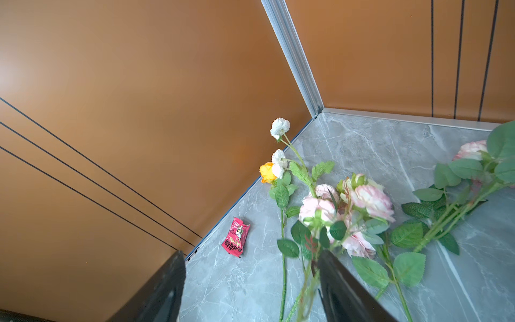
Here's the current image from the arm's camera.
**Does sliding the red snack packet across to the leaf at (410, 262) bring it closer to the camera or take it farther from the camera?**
closer

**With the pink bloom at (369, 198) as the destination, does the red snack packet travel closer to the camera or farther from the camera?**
closer

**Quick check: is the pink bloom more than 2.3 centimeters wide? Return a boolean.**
True

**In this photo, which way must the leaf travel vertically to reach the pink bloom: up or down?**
up

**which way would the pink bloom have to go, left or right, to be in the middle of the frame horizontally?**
left

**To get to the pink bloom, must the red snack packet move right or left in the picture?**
right

